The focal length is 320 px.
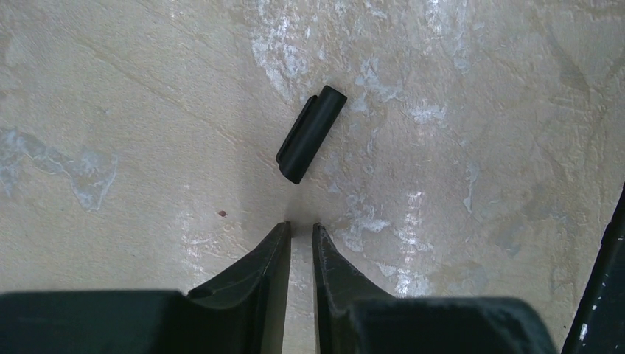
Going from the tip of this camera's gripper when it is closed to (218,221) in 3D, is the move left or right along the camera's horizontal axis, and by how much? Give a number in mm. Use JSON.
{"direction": "left", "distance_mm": 39}

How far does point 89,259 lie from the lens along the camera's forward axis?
0.517 feet

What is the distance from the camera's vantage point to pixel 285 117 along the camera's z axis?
0.14 m

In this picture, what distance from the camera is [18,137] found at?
0.460 ft

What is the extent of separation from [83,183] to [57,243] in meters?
0.04

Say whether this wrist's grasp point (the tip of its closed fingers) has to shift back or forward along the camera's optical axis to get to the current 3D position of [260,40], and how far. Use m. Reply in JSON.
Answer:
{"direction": "back", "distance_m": 0.019}

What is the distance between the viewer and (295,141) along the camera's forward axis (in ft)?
0.44

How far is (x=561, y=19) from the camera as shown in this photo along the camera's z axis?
126mm

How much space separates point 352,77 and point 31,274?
18.7 centimetres

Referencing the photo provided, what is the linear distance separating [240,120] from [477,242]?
0.13 m

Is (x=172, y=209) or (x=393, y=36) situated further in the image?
(x=172, y=209)

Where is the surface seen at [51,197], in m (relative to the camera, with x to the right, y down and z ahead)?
(-0.126, 0.008, 0.148)

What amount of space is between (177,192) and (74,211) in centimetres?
5.2

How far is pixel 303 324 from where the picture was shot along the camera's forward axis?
0.552 feet

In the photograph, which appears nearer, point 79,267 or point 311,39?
point 311,39

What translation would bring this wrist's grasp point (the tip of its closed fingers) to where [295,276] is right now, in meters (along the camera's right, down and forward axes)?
(-0.003, 0.024, 0.011)

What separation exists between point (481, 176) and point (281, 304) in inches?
4.12

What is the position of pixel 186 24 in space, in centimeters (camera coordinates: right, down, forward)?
(-5.3, -6.3, 12.7)

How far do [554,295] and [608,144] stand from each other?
0.260 ft

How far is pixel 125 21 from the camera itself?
0.416 feet

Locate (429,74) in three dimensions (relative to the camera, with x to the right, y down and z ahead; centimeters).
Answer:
(4.7, -4.4, 13.2)

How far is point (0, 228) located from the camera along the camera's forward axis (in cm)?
15.3

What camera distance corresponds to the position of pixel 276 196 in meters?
0.15

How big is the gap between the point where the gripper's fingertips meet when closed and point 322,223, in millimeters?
11
